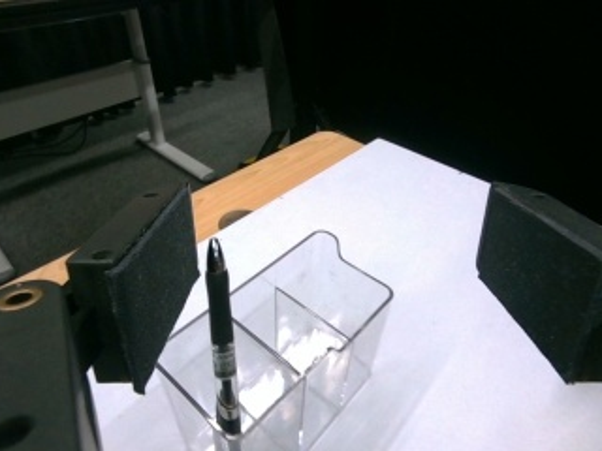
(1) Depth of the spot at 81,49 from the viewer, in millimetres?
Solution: roughly 1828 mm
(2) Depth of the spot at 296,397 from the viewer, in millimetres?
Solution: roughly 188 mm
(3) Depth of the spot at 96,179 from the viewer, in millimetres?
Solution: roughly 1677 mm
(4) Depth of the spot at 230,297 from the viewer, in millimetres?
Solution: roughly 221 mm
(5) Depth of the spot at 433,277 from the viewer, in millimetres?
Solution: roughly 377 mm
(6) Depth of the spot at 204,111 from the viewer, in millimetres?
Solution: roughly 2212 mm
